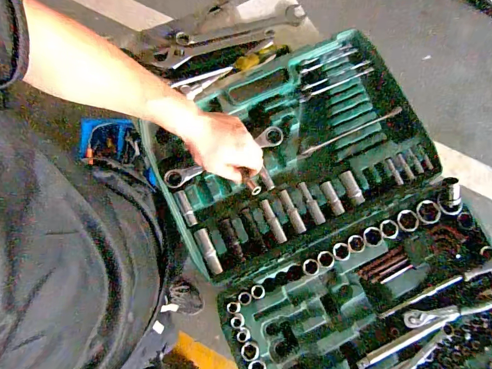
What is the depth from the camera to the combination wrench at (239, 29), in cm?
61.3
